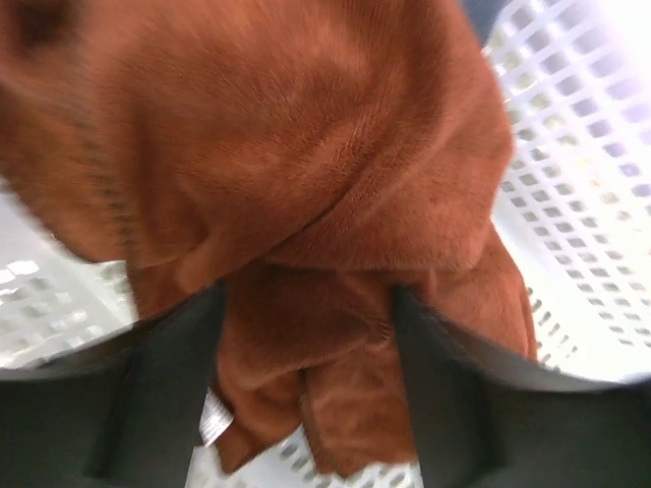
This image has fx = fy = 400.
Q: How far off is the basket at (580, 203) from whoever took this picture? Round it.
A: ~7 in
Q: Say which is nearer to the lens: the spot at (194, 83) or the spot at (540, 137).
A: the spot at (194, 83)
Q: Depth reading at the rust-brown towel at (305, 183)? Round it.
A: ~4 in
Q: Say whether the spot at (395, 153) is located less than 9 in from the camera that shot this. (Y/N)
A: Y
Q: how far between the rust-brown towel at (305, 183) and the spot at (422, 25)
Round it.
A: ~2 in
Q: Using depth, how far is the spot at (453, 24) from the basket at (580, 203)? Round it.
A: ~5 in
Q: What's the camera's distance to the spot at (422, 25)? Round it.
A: ~4 in
